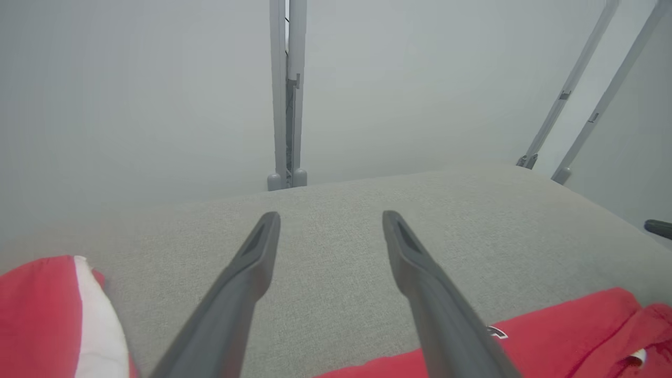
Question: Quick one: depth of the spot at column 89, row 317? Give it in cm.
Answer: Around 21.5cm.

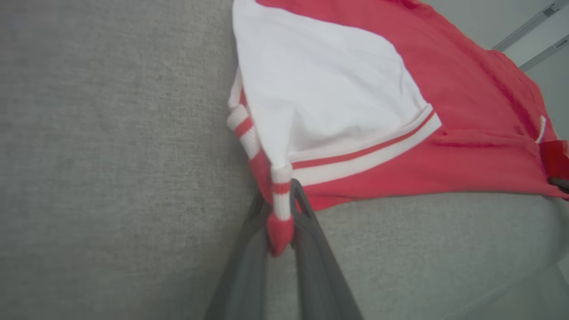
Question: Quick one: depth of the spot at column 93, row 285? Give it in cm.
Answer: Around 6.6cm.

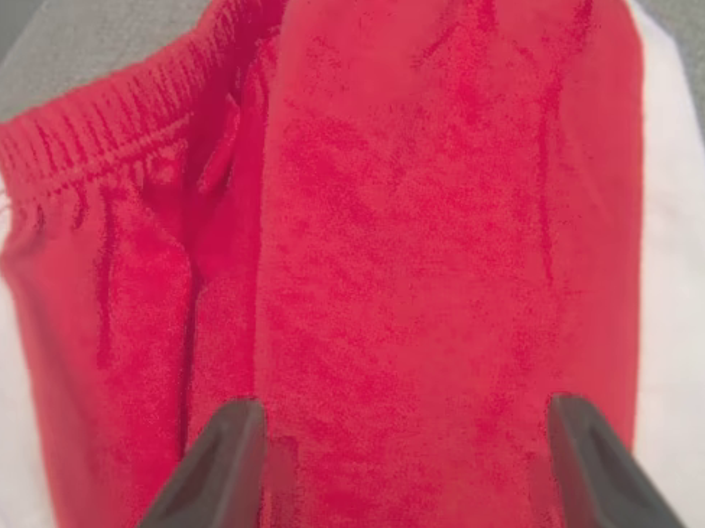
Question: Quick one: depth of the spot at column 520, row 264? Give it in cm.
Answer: Around 14.1cm.

